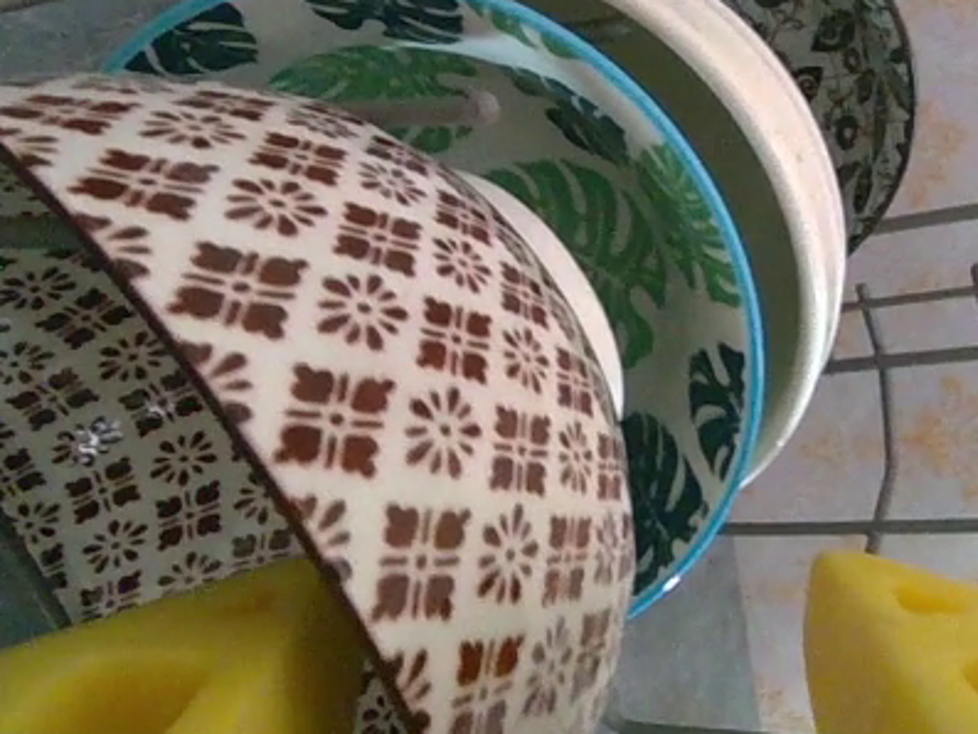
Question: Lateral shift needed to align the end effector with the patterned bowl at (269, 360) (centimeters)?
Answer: left 2.4

